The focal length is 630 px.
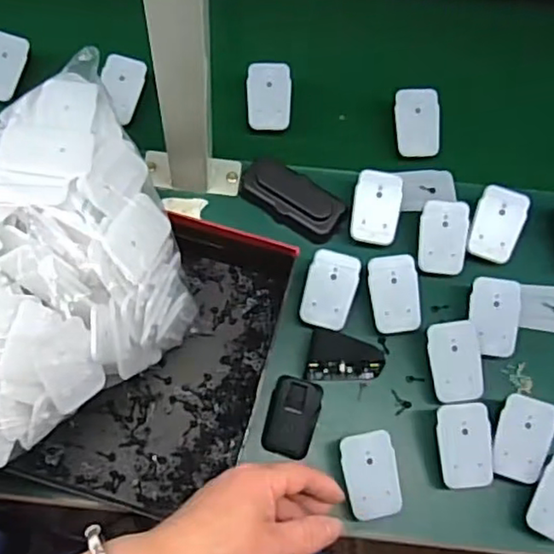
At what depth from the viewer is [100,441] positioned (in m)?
0.552

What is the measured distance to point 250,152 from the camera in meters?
1.164

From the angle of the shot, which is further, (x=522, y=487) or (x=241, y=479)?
(x=522, y=487)

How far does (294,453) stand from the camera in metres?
0.557

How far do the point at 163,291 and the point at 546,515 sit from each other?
36.6 cm

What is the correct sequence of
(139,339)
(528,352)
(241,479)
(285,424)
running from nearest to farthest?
(241,479), (139,339), (285,424), (528,352)

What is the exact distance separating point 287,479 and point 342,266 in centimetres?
24.4

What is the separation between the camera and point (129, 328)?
495mm

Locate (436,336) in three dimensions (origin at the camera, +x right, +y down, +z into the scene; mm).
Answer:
(141, 52, 576)

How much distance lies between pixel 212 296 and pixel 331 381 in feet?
0.449

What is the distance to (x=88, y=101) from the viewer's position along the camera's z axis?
1.606ft

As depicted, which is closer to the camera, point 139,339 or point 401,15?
point 139,339

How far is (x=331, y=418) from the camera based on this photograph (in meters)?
0.584

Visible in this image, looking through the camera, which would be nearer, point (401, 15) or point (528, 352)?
point (528, 352)

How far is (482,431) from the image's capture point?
1.825 ft

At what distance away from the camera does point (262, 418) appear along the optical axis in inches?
22.65

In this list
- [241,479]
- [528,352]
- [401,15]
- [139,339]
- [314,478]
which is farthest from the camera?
[401,15]

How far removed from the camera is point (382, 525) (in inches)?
22.85

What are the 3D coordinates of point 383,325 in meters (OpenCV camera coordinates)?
(0.097, 0.044, 0.590)

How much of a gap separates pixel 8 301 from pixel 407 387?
360 mm

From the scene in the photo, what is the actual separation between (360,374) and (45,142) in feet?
1.113

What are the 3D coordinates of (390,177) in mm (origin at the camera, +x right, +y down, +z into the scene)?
(109, -97, 618)

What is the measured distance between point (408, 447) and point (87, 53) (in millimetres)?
447
